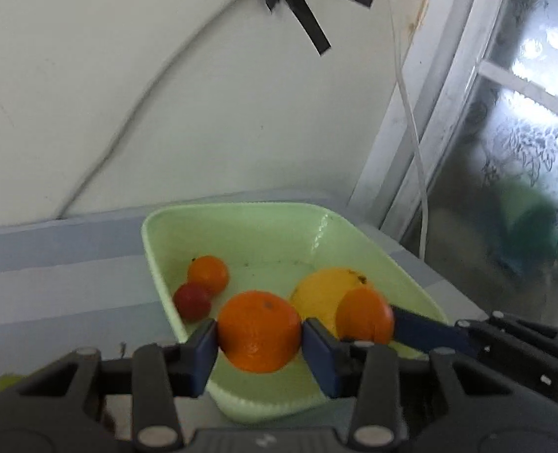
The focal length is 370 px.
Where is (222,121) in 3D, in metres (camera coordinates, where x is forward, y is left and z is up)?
(0.346, 0.055, 0.103)

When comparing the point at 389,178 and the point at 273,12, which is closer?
the point at 273,12

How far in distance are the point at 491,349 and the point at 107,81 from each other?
1.026ft

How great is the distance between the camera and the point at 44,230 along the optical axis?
0.279 m

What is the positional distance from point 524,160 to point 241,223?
15.04 inches

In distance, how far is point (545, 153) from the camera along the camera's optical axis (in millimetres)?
369

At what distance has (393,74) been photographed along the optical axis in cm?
45.8

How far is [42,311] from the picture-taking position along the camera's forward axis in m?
0.202

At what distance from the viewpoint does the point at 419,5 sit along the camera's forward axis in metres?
0.404

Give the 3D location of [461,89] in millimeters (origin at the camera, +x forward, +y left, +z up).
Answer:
(434, -252, 190)

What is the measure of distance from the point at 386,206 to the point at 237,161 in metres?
0.269

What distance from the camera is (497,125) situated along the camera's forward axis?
416mm

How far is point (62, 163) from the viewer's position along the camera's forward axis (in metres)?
0.265

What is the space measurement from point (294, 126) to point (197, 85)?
137 millimetres

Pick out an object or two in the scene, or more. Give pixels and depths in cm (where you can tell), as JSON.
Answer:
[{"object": "frosted window", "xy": [550, 149]}, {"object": "small orange fruit", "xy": [209, 274], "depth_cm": 24.5}, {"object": "orange mandarin", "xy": [260, 330], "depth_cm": 13.1}, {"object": "red tomato", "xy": [192, 301], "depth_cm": 22.2}, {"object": "yellow lemon", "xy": [324, 291], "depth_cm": 21.8}, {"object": "light green tray", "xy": [158, 243]}]

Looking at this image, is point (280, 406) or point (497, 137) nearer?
point (280, 406)

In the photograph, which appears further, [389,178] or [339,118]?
[389,178]

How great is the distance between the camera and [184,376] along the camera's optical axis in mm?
93
